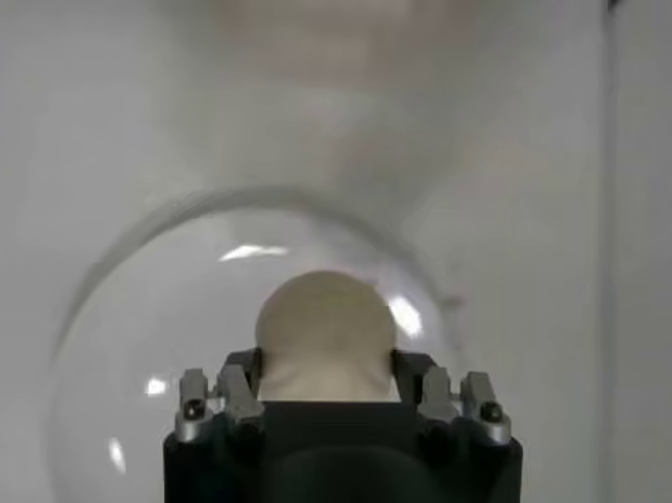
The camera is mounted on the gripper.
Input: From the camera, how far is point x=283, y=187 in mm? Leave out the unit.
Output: 420
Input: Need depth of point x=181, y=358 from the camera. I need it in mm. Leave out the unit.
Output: 381
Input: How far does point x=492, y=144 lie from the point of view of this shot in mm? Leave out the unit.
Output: 431
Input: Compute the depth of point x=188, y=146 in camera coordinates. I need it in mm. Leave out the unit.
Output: 402
